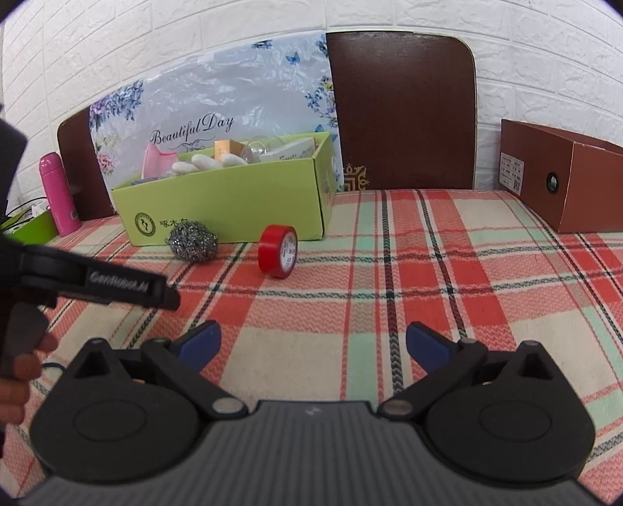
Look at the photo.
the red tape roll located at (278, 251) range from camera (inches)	10
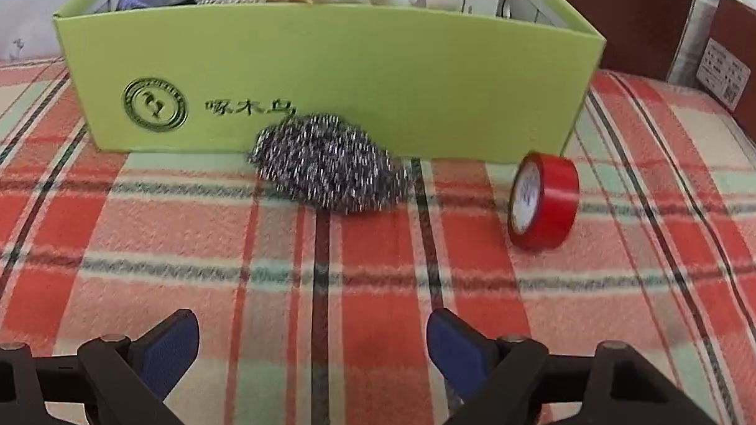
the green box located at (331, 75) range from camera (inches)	8
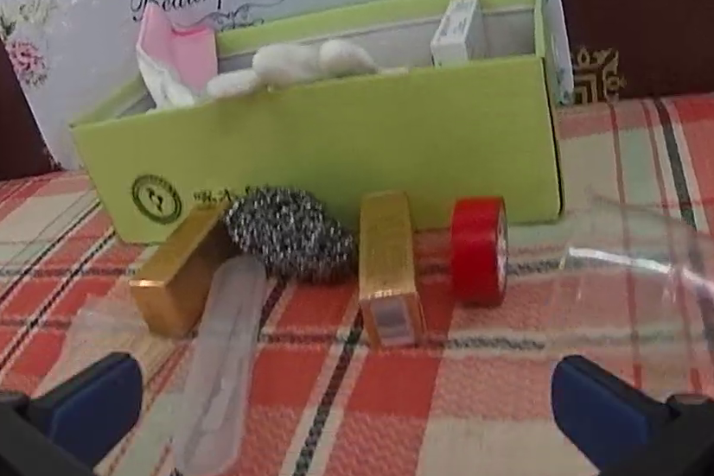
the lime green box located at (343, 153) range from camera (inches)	13
